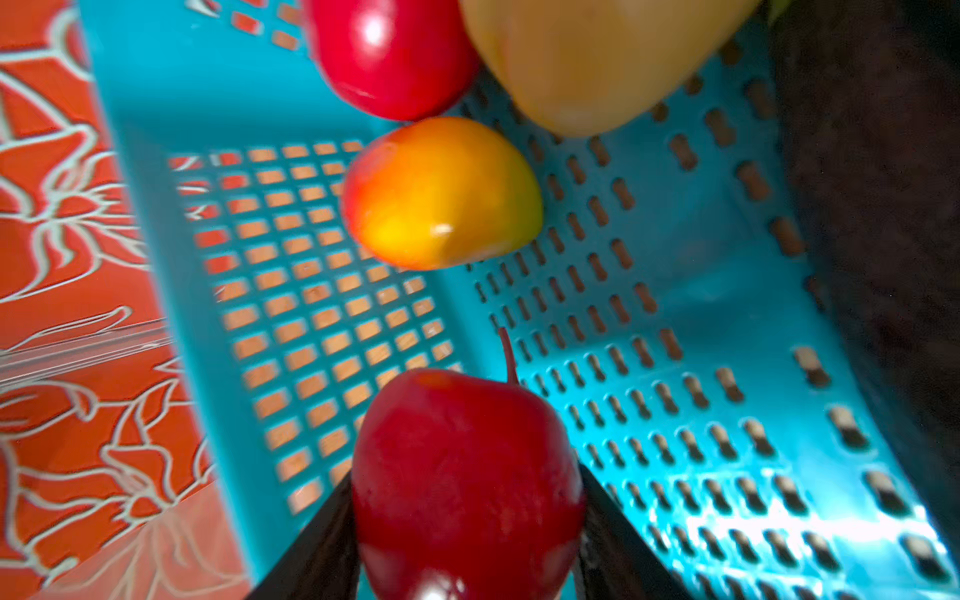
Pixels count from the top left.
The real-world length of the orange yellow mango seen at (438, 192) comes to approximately 2.9 in.
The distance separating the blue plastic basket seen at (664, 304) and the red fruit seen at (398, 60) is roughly 4.1 in.
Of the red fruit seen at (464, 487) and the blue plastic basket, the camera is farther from the blue plastic basket.
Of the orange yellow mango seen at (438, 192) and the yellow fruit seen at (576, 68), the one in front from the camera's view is the yellow fruit.
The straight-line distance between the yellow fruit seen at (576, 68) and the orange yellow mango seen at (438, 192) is 2.0 in.
